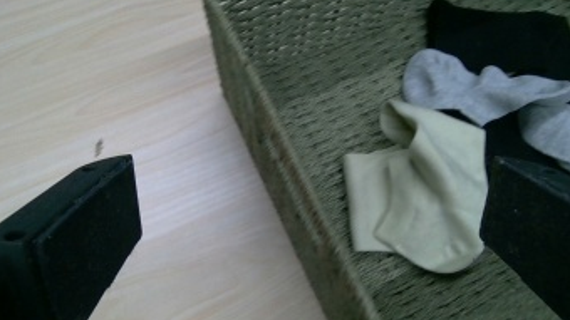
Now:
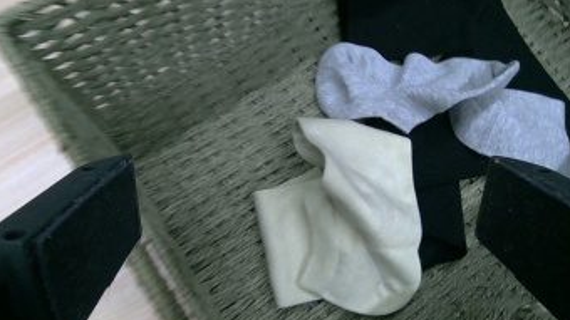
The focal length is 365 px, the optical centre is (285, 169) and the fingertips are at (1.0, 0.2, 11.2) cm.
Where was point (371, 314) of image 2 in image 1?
[435, 271]
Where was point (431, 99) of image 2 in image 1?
[507, 98]
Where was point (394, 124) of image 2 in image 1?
[470, 117]
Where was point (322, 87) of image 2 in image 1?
[409, 82]
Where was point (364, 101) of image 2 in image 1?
[446, 95]
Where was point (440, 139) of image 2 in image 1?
[507, 139]
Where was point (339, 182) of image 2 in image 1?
[429, 148]
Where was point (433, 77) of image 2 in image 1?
[507, 86]
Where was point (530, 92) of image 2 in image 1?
out of view
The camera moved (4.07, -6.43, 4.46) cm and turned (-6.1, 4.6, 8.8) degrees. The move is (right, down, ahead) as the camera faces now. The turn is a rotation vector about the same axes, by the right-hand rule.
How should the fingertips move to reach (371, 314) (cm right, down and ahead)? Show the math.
In image 1: (435, 271)
Lens distortion: small
Corrected for the turn = (435, 271) rotated by (6.1, -4.6, -8.8) degrees = (409, 207)
Parallax in y = 207 − 314 = -107 px
Pixels from centre = 207 − 169 = 38 px
Depth = (focal length × move down − pixels from centre × move ahead) / parallax = (365 × (-6.43) − 38 × 4.46) / (-107) = (-2346.95 − 169.48) / (-107) = -2516.43 / (-107) = 23.5 cm
Right of the camera = (x − centre x) × depth / focal length = (371 − 285) × 23.5 / 365 = 5.5 cm
Down from the camera = (y − centre y) × depth / focal length = (314 − 169) × 23.5 / 365 = 9.3 cm
Offset = (right, down, depth) − fingertips = (5.5, 9.3, 23.5) − (1.0, 0.2, 11.2) = (4.5, 9.1, 12.3) cm
Between the fingers? no
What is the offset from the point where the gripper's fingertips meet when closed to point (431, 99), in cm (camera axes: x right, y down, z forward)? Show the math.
In image 1: (507, 98)
Lens distortion: small
Corrected for the turn = (507, 98) rotated by (6.1, -4.6, -8.8) degrees = (459, 30)
Parallax in y = 30 − 99 = -69 px
Pixels from centre = 30 − 169 = -139 px
Depth = (focal length × move down − pixels from centre × move ahead) / parallax = (365 × (-6.43) − (-139) × 4.46) / (-69) = (-2346.95 − (-619.94)) / (-69) = -1727.01 / (-69) = 25.0 cm
Right of the camera = (x − centre x) × depth / focal length = (431 − 285) × 25.0 / 365 = 10.0 cm
Down from the camera = (y − centre y) × depth / focal length = (99 − 169) × 25.0 / 365 = -4.8 cm
Offset = (right, down, depth) − fingertips = (10.0, -4.8, 25.0) − (1.0, 0.2, 11.2) = (9.0, -5.0, 13.8) cm
Between the fingers? no
